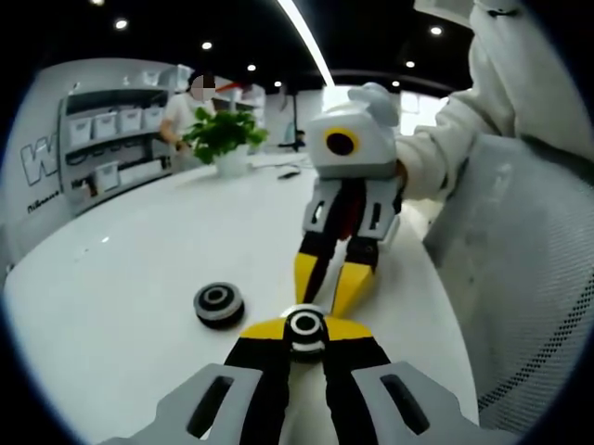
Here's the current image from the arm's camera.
**Question:** Range to point 279,209?
**Answer:** 37.1 centimetres

**Question:** camera to point 228,253 distance pls
**Answer:** 23.4 centimetres

**Question:** Estimate the extra distance from the camera to point 325,58 compared with point 280,292.
**Answer:** 305.4 centimetres

**Question:** Give me the range from the camera to point 355,243.
**Answer:** 14.6 centimetres

**Question:** Please tell me the depth of point 304,107 as seen from the camera.
**Answer:** 475.9 centimetres

**Question:** how far away is point 316,77 from the camera in this shot
**Answer:** 415.5 centimetres

**Question:** How far apart, point to point, are point 304,107 and point 325,58?
**Answer:** 166.1 centimetres

